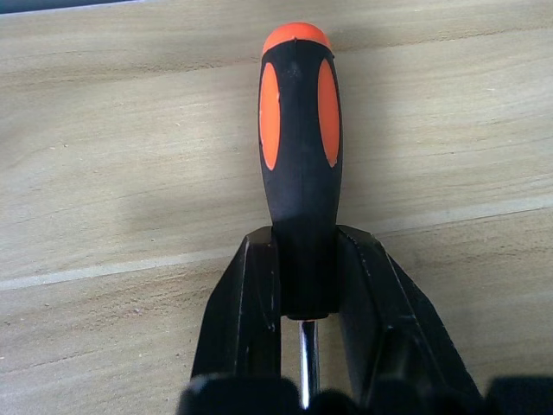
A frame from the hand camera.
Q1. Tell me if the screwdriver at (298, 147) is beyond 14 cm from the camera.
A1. no

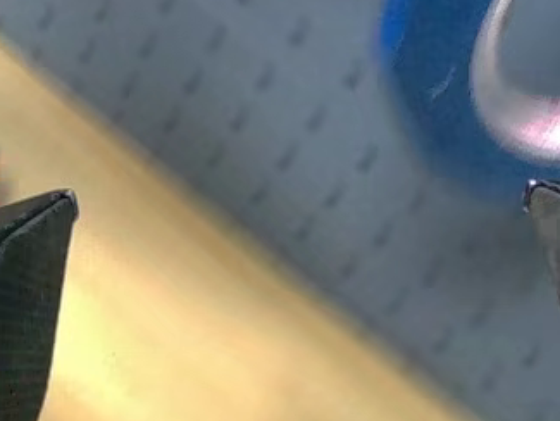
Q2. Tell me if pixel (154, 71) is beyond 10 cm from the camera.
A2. yes

